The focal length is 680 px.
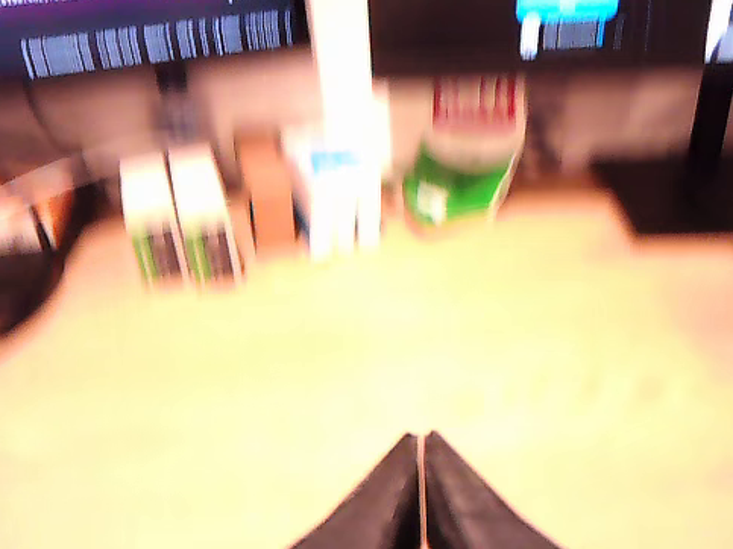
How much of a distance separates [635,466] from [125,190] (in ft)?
1.204

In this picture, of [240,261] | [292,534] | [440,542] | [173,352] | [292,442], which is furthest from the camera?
[240,261]

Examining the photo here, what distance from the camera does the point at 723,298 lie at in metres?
0.403

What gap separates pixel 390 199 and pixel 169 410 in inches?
10.96

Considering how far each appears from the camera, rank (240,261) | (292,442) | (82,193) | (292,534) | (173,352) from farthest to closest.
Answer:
(82,193)
(240,261)
(173,352)
(292,442)
(292,534)

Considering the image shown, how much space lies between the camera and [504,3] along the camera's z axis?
0.445 m

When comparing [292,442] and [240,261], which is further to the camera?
[240,261]

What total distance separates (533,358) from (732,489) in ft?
0.383

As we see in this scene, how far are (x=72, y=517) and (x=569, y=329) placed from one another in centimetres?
26.7

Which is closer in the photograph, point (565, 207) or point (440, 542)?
point (440, 542)

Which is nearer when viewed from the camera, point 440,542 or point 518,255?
point 440,542

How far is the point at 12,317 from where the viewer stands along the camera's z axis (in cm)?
43.9

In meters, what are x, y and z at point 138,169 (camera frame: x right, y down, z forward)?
(-0.166, -0.077, 0.518)

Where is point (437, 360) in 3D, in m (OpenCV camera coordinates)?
(0.039, 0.047, 0.370)

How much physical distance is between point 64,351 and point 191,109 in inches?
9.73

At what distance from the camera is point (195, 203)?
0.452m

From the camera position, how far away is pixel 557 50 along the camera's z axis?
45.3 centimetres

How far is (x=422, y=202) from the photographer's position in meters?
0.534

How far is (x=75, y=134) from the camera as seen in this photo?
0.567m

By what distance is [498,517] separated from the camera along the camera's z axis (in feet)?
0.305

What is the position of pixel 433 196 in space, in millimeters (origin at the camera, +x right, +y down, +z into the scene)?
(53, -61, 539)

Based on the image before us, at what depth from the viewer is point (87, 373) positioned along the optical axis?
38.4 centimetres

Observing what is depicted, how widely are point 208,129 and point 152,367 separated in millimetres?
267
